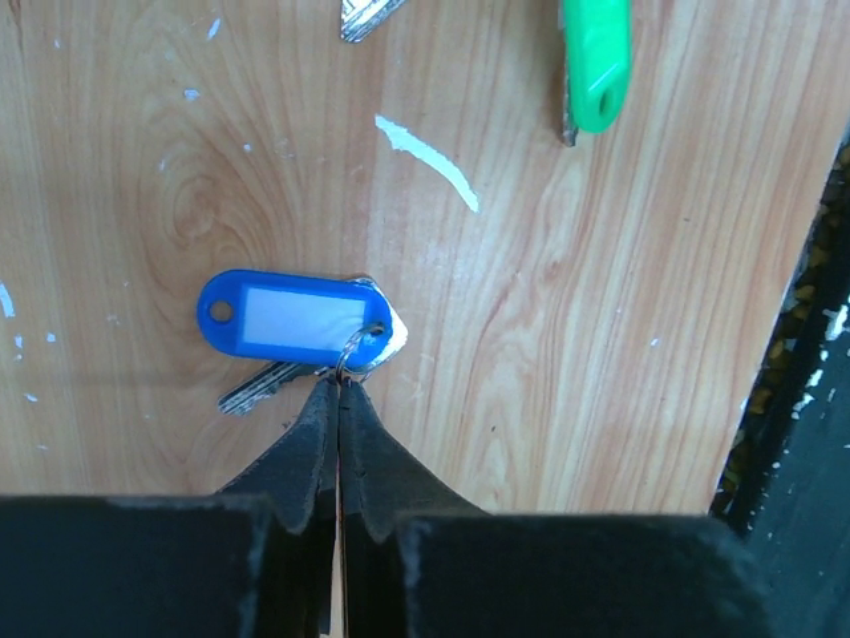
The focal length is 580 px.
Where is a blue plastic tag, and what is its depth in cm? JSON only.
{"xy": [278, 318], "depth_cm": 14.1}
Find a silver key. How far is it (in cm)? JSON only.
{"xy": [278, 372], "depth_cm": 15.1}
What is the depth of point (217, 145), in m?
0.129
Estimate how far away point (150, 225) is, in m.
0.134
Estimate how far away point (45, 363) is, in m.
0.143
